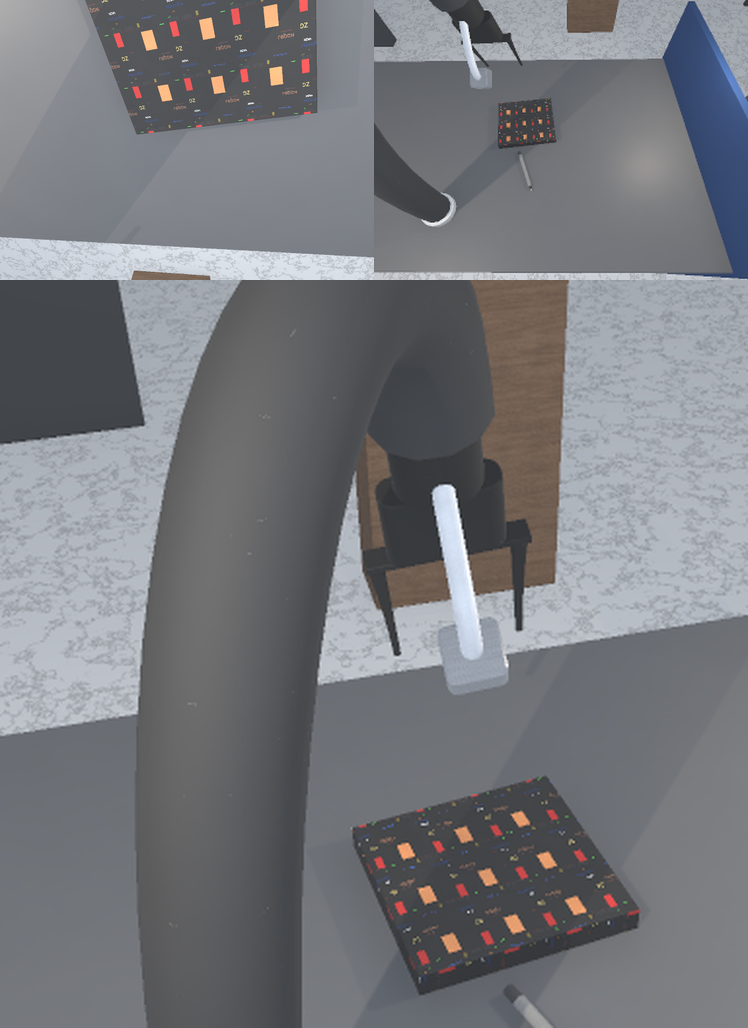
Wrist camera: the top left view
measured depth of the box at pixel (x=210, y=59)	29 centimeters
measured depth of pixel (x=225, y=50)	28 centimeters
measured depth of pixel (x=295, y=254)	154 centimeters
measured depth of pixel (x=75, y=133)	40 centimeters
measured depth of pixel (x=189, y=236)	48 centimeters
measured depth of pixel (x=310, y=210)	41 centimeters
